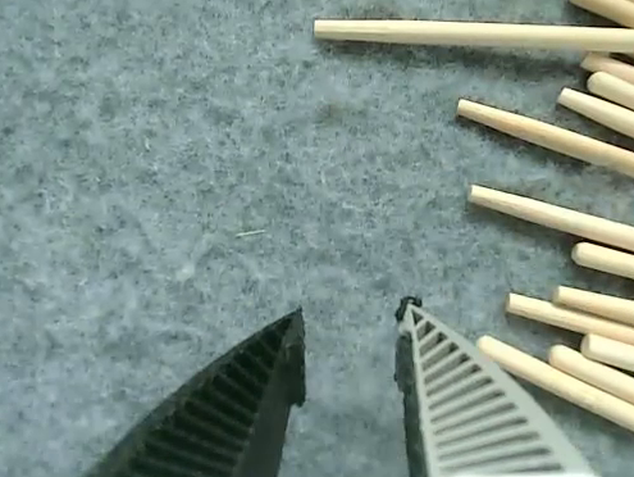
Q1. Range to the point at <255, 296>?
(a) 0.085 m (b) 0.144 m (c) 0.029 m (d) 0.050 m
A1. b

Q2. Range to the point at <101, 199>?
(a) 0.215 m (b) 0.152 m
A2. b

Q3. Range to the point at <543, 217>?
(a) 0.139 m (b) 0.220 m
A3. a

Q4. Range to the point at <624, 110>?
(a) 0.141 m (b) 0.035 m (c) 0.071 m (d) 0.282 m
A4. a

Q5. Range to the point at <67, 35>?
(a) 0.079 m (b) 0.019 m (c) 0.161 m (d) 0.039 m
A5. c

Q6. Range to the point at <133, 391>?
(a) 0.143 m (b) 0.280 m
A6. a

